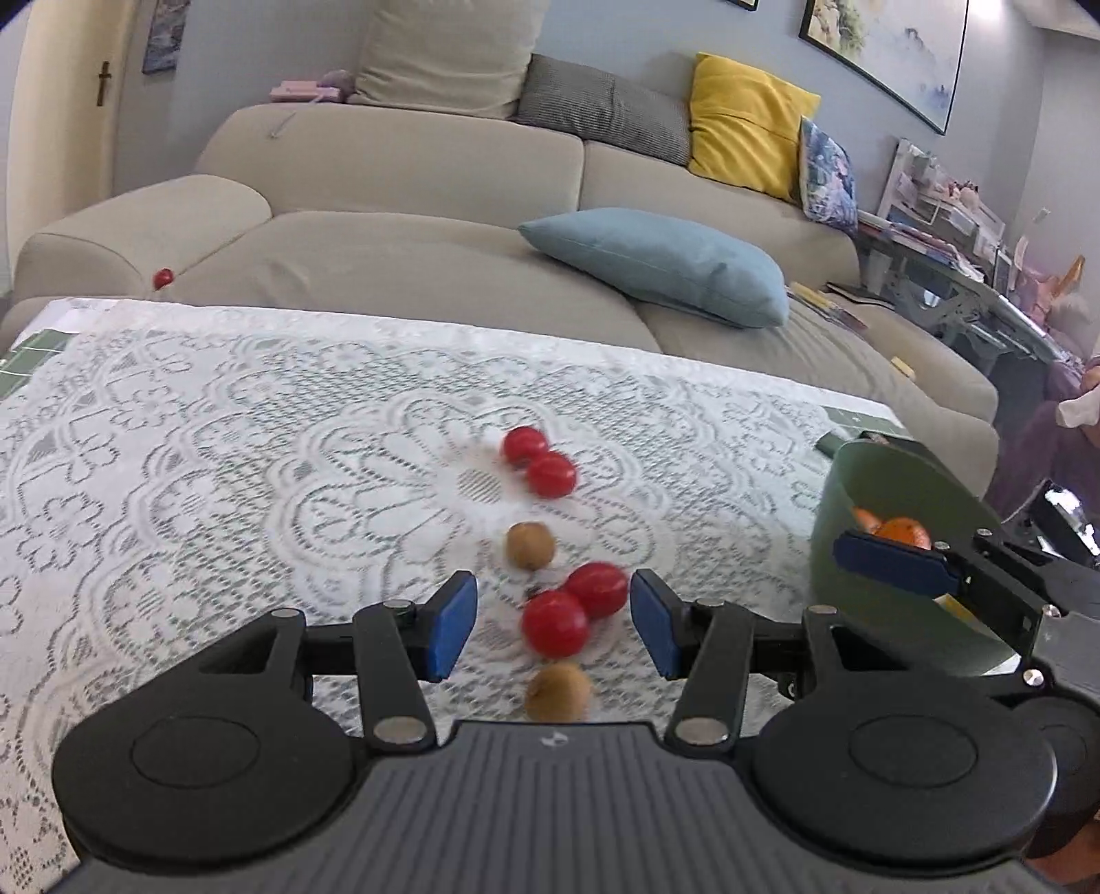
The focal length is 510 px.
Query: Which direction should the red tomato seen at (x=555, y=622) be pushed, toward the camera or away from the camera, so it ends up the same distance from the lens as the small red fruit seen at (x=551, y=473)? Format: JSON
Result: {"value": "away from the camera"}
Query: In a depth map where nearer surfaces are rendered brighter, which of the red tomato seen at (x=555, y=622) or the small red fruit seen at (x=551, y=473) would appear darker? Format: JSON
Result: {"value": "the small red fruit"}
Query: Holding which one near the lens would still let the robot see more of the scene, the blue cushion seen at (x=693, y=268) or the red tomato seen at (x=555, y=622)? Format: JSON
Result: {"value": "the red tomato"}
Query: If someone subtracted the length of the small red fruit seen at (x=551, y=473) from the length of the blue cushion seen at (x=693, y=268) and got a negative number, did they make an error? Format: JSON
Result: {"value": "yes"}
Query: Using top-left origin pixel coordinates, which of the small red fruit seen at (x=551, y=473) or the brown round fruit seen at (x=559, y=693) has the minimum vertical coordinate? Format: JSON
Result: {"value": "the small red fruit"}
